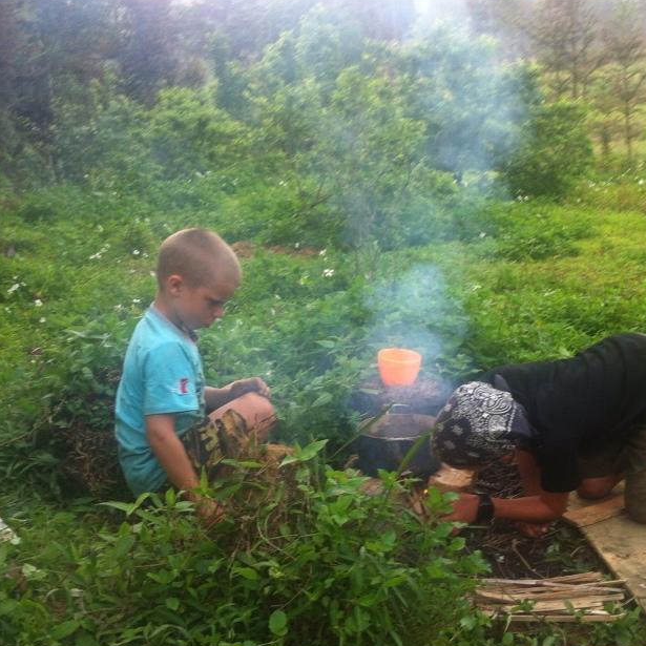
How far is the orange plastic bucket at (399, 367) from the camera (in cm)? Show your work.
Endpoints: (376, 364), (421, 364)
Physical size ≈ 20.9 cm
Apparent size = 421 − 376 = 45 px
Focal length ≈ 850 px
Depth = focal length × physical size / apparent size = 850 × 20.9 / 45 = 394.8 cm
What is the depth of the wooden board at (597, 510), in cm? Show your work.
Endpoints: (563, 515), (622, 509)
Physical size ≈ 26.8 cm
Apparent size = √((622 − 563)² + (515 − 509)²) = 59 px
Depth = focal length × physical size / apparent size = 850 × 26.8 / 59 = 386.1 cm
